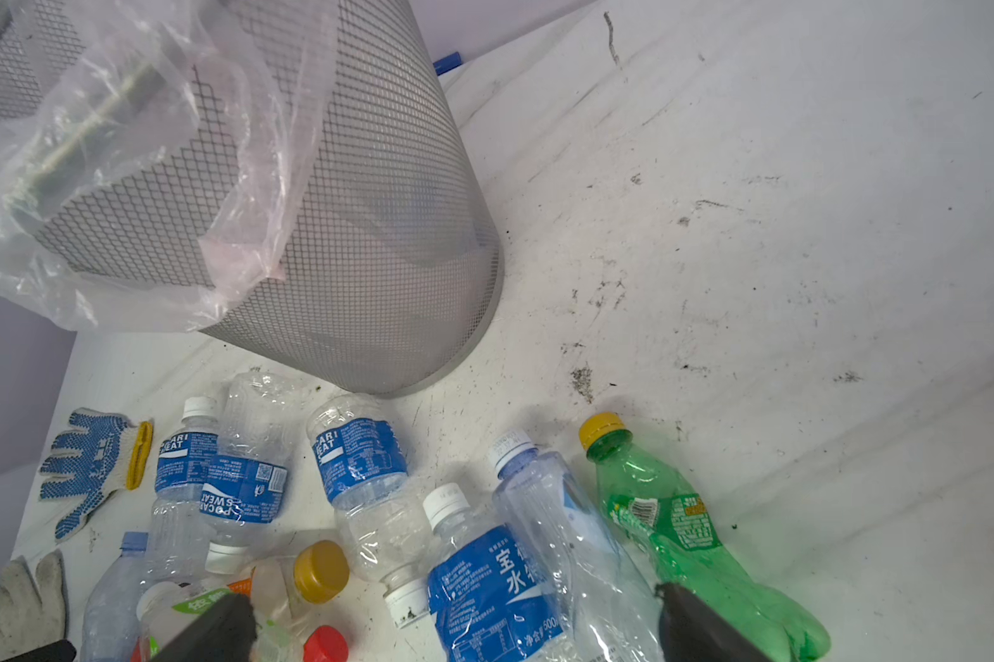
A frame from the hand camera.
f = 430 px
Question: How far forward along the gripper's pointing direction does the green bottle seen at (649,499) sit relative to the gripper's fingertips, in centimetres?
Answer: The green bottle seen at (649,499): 12.1cm.

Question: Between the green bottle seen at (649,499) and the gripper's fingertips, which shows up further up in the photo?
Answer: The green bottle seen at (649,499) is further up in the photo.

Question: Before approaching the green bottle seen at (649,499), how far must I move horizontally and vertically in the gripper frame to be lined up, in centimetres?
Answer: Shift 11.5cm right and 8.3cm down.

